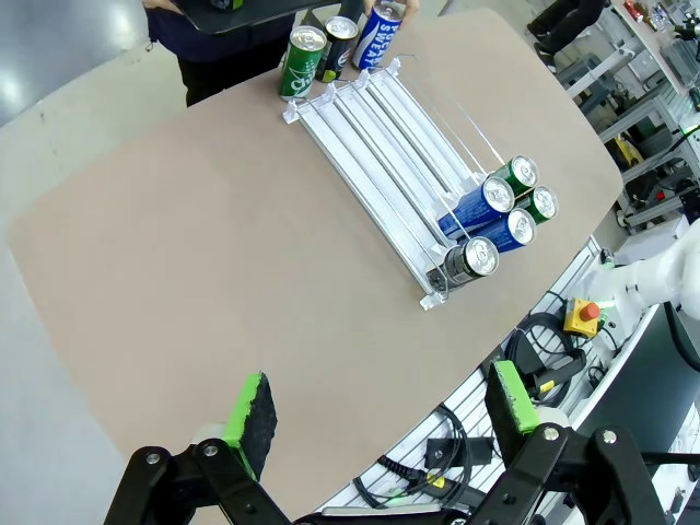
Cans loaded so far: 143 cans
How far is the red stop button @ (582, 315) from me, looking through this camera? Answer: ~79.3 centimetres.
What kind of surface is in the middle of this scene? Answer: A plain beige tabletop with rounded corners
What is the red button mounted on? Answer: A yellow box
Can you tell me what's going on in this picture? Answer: A gripper with green-edged fingers hovers over a beige table where drink cans sit on and beside a white sloped rack, while a person at the far edge holds a blue can.
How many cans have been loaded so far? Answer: So far, 143 cans have been loaded.
